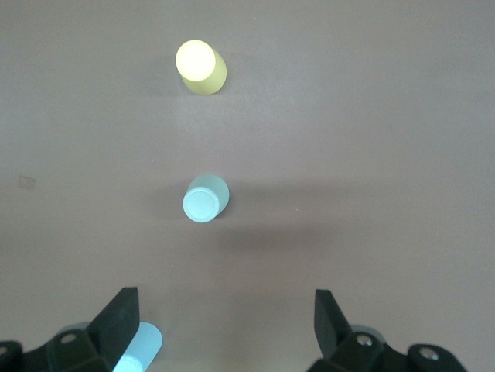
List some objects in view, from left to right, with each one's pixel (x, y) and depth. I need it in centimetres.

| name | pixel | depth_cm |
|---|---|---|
| light blue cup | [147, 342] | 55.3 |
| yellow cup | [200, 67] | 42.5 |
| light blue cup | [206, 196] | 45.8 |

